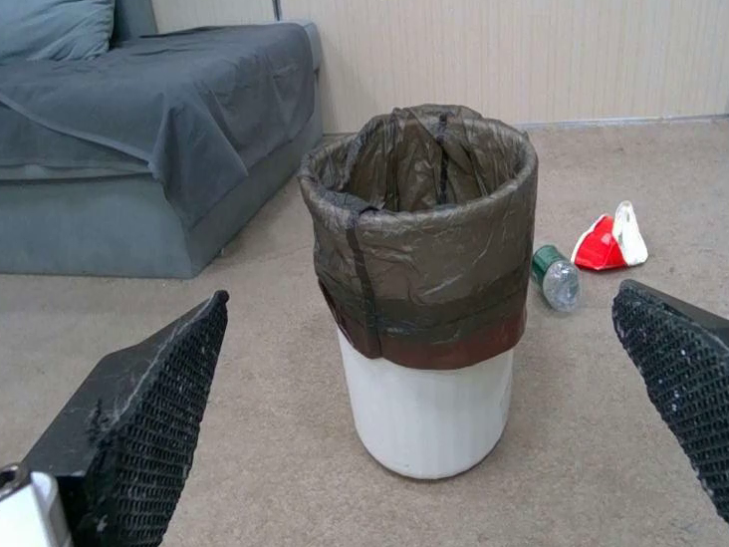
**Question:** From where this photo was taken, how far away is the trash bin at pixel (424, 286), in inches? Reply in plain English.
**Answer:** Relative to the camera, the trash bin at pixel (424, 286) sits at a depth of 17.0 inches.

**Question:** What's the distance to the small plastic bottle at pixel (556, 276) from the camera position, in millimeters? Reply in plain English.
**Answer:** The estimated depth of the small plastic bottle at pixel (556, 276) from the camera is 770 millimeters.

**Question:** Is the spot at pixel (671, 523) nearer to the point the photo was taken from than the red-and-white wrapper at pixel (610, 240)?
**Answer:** Yes.

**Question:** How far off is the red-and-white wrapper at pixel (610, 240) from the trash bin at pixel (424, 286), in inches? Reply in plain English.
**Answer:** Taking depth into account, the trash bin at pixel (424, 286) and the red-and-white wrapper at pixel (610, 240) are 22.8 inches apart.

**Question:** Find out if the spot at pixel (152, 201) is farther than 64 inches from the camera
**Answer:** No.

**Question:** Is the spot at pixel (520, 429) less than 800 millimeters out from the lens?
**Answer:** Yes.

